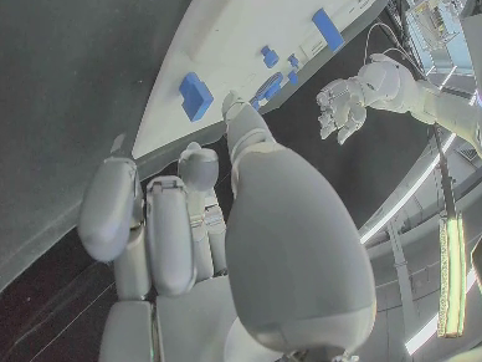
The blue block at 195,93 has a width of 24 mm.
